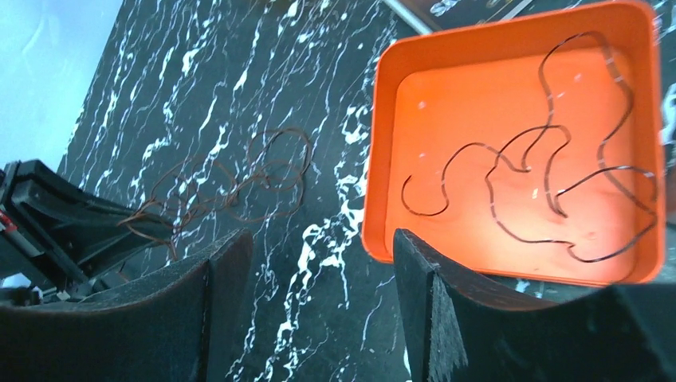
Looking at the image, is the orange tray at pixel (461, 95) situated on the gripper's left or right?
The answer is right.
Follow the gripper's pointing line: does it get within 5 centimetres of the book at pixel (442, 17)? True or false?
False.
what's the forward distance to the book at pixel (442, 17) from the fingertips along the approach axis
The book at pixel (442, 17) is 24.7 centimetres ahead.
Advance the TCP 14 centimetres along its approach direction: would it remain short of the orange tray at pixel (461, 95)? True or false?
True.
